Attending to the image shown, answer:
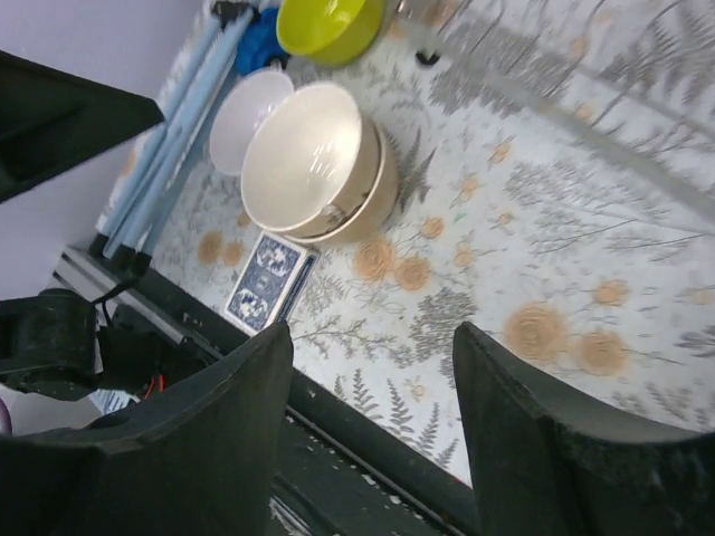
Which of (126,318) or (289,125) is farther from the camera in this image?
(126,318)

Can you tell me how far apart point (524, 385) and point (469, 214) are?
288mm

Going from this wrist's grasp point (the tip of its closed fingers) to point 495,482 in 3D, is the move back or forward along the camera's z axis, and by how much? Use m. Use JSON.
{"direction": "back", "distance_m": 0.052}

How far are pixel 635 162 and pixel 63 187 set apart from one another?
0.703 metres

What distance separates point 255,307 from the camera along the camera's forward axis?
0.441 metres

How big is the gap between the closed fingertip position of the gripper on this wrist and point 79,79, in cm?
19.5

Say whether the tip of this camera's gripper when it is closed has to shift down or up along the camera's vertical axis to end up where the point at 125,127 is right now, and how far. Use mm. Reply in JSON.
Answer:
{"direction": "up", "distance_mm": 91}

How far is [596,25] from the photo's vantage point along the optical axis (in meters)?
0.352

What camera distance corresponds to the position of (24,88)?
0.729ft

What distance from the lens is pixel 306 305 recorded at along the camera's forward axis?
43.2cm

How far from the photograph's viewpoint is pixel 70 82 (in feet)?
0.759

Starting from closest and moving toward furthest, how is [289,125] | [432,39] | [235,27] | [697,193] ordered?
[697,193] → [289,125] → [432,39] → [235,27]

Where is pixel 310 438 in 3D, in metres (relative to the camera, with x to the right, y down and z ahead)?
(-0.038, 0.138, 0.391)

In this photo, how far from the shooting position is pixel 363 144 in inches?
12.92

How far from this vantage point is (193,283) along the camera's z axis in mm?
531

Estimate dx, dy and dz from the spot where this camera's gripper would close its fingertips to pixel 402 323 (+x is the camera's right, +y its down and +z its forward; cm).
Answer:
(3.1, 2.3, 22.5)

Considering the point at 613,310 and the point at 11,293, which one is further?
the point at 11,293

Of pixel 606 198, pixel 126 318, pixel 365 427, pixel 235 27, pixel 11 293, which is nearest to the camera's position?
pixel 606 198

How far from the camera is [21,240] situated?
67.6 cm

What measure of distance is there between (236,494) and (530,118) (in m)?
0.346

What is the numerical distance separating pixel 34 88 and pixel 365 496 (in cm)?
31.8

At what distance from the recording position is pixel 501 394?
0.302 ft

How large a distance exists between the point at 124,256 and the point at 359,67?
0.992ft

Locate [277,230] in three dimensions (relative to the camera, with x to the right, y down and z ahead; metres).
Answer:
(-0.057, -0.027, 0.348)

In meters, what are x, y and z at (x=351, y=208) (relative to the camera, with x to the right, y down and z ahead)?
(-0.004, -0.042, 0.343)

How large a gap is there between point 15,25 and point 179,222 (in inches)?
12.55

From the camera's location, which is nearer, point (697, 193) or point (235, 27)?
point (697, 193)
